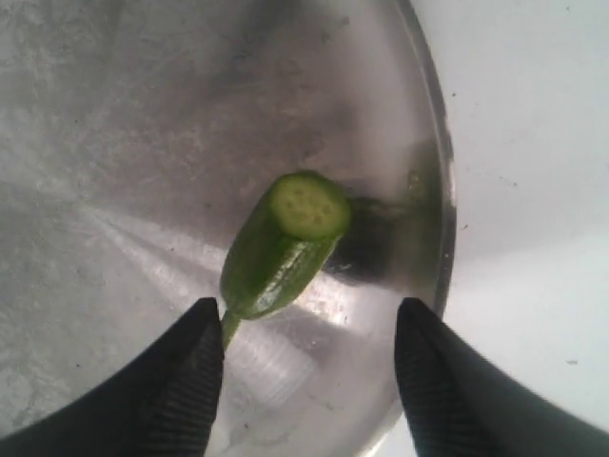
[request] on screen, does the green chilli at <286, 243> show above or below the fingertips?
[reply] Above.
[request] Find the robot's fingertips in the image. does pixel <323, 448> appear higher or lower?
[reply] Lower.
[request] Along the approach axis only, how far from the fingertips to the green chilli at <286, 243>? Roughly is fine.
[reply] 0.02 m.
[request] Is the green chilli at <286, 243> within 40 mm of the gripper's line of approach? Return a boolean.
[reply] True
